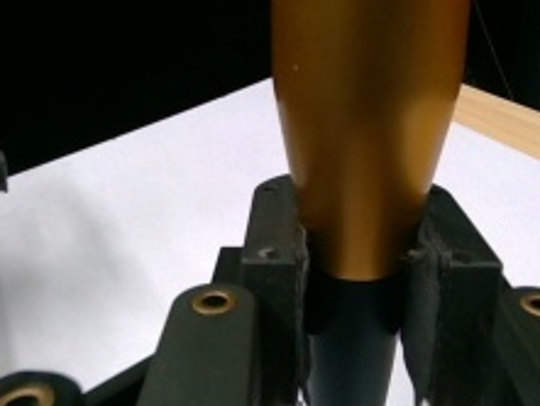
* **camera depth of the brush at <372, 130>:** 2.7 inches
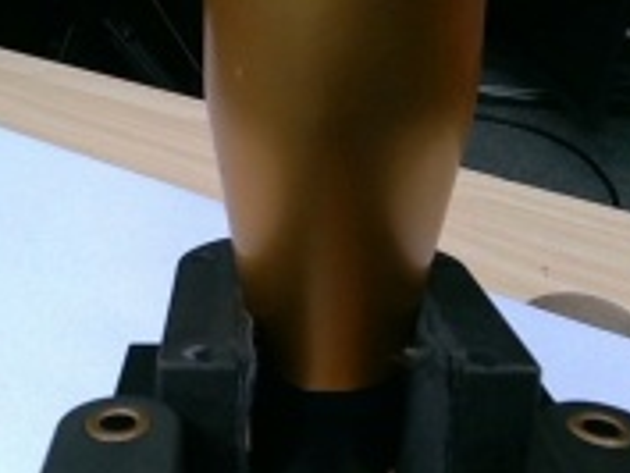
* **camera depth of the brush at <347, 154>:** 2.8 inches
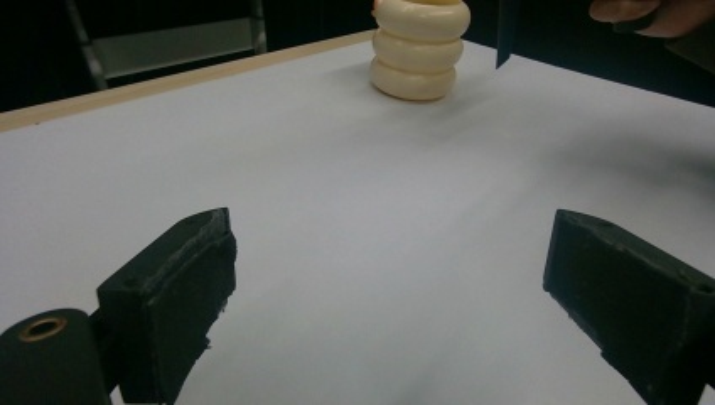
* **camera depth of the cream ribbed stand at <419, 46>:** 14.9 inches
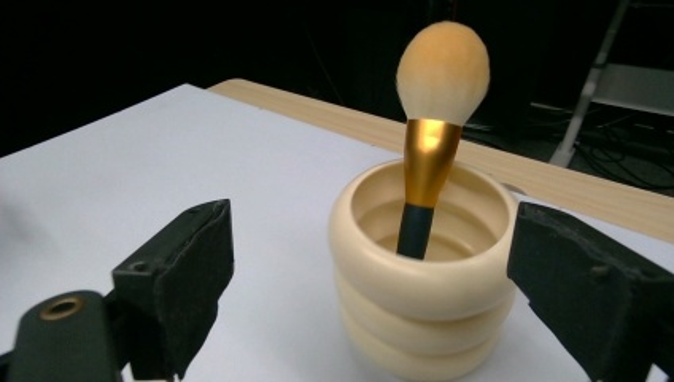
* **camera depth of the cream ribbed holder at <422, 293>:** 5.9 inches
